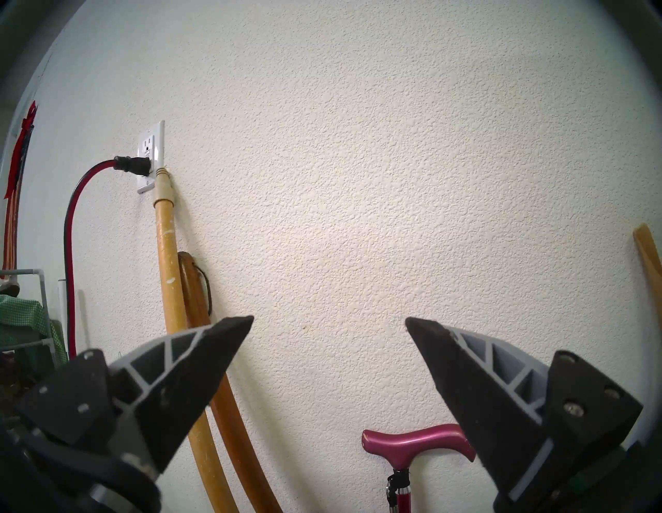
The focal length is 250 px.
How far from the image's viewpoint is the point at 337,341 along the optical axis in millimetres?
280

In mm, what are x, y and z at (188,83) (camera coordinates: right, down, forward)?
(-231, -283, 364)

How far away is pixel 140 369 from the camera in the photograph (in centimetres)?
6.5

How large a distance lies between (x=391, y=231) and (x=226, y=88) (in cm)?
31.6

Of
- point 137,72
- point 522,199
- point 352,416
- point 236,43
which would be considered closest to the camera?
point 522,199

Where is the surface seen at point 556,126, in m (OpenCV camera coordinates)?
(0.236, -0.133, 0.211)

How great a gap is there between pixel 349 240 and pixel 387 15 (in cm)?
29.0

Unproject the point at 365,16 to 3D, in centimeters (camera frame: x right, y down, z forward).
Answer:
(4.7, -30.6, 27.4)

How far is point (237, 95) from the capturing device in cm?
33.0

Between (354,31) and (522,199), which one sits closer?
(522,199)

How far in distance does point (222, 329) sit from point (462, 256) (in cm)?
23.0

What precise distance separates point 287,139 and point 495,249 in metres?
0.264

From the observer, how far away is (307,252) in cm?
29.3

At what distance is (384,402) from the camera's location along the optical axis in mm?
263

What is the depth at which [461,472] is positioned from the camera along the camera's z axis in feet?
0.763

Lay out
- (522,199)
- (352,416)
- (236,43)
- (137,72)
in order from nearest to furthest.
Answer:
1. (522,199)
2. (352,416)
3. (236,43)
4. (137,72)

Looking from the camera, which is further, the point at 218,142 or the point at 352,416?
the point at 218,142

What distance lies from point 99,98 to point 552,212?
89.1 cm

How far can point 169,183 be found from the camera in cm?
35.0

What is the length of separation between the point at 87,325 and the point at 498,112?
802mm

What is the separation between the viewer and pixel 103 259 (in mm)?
433

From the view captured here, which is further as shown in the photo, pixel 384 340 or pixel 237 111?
pixel 237 111

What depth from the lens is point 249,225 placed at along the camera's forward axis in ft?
1.045
